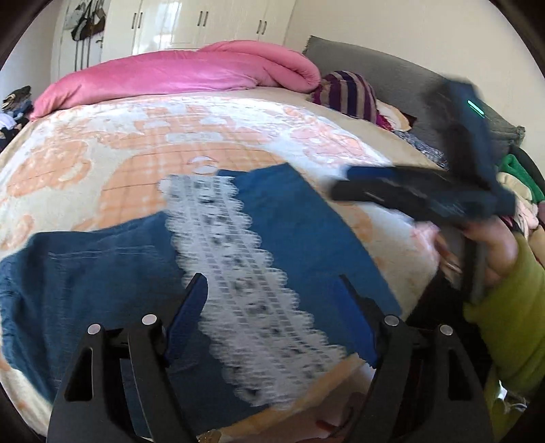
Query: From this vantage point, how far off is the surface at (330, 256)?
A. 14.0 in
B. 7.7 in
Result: B. 7.7 in
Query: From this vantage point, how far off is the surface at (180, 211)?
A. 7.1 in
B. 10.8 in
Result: A. 7.1 in
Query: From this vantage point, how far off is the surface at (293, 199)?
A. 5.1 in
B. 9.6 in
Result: B. 9.6 in
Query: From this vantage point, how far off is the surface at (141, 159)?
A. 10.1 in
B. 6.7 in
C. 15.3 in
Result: A. 10.1 in
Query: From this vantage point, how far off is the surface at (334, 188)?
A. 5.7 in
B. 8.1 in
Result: A. 5.7 in
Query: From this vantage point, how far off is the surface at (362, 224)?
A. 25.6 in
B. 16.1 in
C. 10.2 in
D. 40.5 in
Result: C. 10.2 in
